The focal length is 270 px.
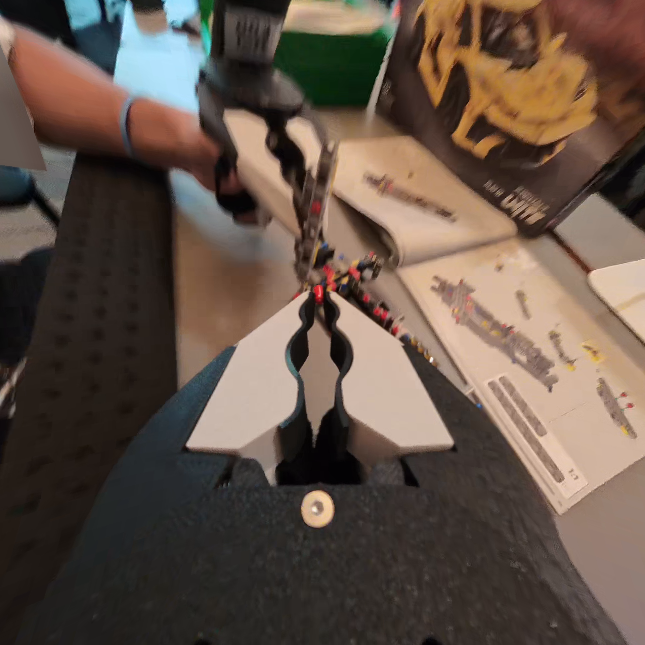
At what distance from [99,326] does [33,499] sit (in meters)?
0.117

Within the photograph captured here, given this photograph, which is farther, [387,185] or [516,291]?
[387,185]

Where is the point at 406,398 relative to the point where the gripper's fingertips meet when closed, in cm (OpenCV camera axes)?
(2.4, 3.6, -7.6)

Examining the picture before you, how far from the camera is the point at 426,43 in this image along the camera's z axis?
1.317ft

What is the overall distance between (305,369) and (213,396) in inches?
6.71

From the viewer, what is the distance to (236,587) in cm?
4.1

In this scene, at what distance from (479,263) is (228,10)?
328 mm

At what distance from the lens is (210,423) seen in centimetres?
6.9

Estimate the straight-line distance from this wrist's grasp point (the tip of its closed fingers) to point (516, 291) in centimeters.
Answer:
28.5

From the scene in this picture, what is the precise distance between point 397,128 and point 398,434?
1.938 feet

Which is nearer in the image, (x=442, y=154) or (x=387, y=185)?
(x=387, y=185)

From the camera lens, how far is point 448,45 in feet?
1.238

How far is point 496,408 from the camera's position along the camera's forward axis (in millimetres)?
245

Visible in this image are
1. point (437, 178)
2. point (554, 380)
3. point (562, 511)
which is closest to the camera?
point (562, 511)

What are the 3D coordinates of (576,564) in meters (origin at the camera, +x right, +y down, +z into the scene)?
(0.182, 0.174, 0.194)

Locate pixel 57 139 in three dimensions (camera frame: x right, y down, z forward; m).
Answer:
(-0.288, -0.199, 0.294)

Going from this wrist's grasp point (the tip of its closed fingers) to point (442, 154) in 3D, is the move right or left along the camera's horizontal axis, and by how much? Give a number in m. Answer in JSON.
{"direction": "right", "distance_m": 0.196}

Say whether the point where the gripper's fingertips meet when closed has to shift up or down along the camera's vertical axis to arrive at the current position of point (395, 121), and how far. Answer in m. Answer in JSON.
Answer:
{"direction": "up", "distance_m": 0.353}

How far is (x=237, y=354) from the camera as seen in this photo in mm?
92

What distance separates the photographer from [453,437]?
0.066 meters

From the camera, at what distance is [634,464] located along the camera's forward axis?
9.26 inches

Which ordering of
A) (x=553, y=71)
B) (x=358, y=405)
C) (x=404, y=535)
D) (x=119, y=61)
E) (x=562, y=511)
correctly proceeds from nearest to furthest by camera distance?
(x=404, y=535)
(x=358, y=405)
(x=562, y=511)
(x=553, y=71)
(x=119, y=61)

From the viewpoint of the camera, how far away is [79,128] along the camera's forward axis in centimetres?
27.9

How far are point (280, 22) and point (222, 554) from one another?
0.945 feet

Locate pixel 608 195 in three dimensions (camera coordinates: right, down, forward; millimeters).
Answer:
(1609, -716, 1524)

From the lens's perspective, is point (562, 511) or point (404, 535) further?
point (562, 511)

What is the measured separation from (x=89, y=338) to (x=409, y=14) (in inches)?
23.70
